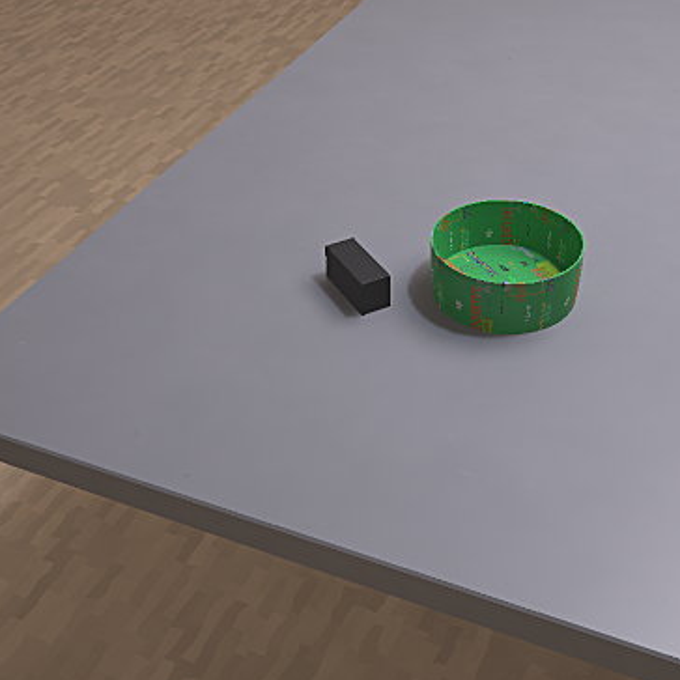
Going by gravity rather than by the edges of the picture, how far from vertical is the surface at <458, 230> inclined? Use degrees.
2

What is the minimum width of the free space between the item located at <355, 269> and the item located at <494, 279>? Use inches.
1.4

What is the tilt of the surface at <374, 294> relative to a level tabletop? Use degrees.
90

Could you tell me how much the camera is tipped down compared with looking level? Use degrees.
39

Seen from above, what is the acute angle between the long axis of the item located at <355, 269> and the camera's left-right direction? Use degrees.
63

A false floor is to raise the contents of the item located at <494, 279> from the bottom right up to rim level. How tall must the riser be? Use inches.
1.8

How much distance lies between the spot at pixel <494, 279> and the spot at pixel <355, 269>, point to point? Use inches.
4.8

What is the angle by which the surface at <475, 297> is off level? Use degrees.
88

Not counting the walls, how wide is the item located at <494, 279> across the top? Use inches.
4.8

